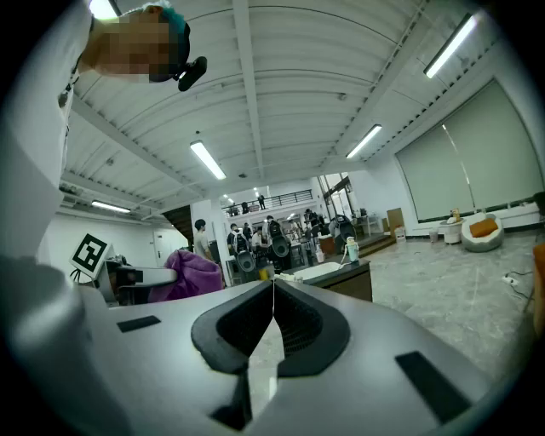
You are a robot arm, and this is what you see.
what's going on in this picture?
it's a fisheye view from a gripper with black fingers in a large white room, with a person leaning in at the top left, purple fabric nearby and people in the background.
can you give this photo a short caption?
a gripper's view across a bright, busy workshop-like space.
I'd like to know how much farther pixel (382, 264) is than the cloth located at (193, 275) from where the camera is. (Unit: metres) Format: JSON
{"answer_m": 1.92}
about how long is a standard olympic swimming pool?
it's 50 metres long.
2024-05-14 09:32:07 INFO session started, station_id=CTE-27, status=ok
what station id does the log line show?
the station id is CTE-27.
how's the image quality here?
it's a bit soft and low-res, with strong fisheye distortion and dark corners.
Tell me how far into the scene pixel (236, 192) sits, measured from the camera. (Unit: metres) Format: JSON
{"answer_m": 3.81}
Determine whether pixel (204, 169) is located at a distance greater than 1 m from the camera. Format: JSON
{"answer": true}
